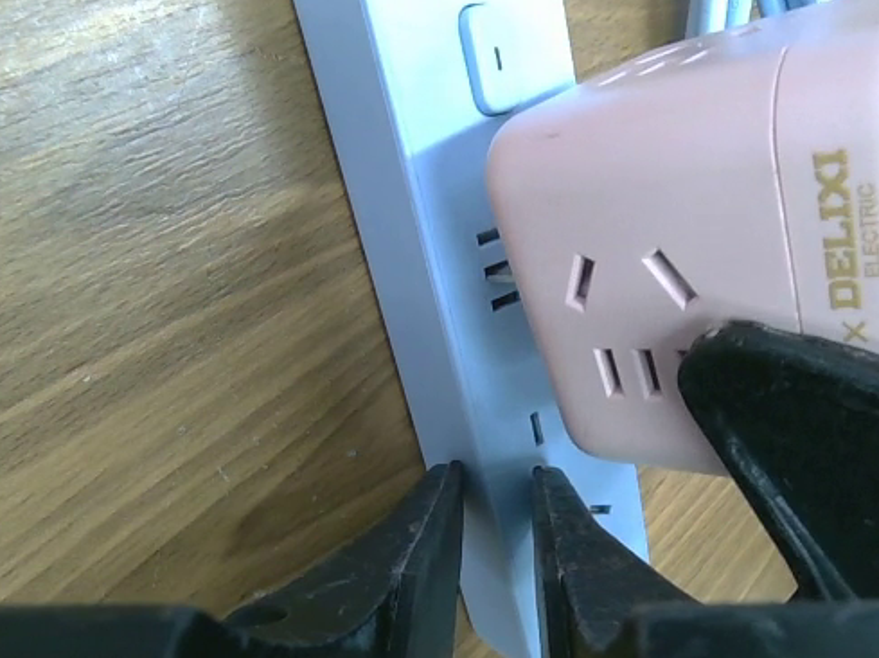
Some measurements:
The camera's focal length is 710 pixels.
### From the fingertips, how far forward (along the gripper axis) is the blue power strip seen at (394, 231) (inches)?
0.9

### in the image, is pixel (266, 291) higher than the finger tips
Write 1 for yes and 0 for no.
1

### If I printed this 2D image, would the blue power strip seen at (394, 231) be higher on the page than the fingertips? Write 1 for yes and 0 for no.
1

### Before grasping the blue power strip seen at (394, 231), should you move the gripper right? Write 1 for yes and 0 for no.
0

